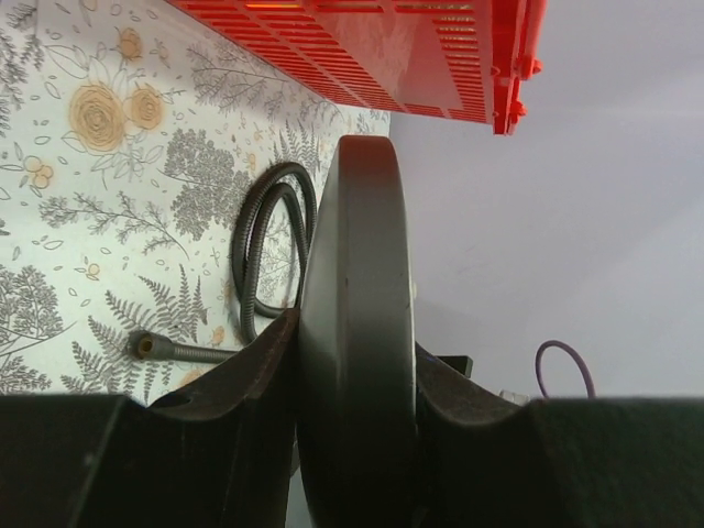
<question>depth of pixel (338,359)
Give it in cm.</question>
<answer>It's 8.0 centimeters away.</answer>
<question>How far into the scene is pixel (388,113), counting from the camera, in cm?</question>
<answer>Estimated at 90.9 centimeters.</answer>
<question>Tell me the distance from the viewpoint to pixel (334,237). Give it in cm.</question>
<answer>Approximately 9.0 centimeters.</answer>
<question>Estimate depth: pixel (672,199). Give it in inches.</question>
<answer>The depth is 31.5 inches.</answer>
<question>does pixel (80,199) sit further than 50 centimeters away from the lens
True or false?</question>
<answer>false</answer>
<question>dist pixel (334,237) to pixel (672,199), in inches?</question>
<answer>Close to 37.5 inches.</answer>
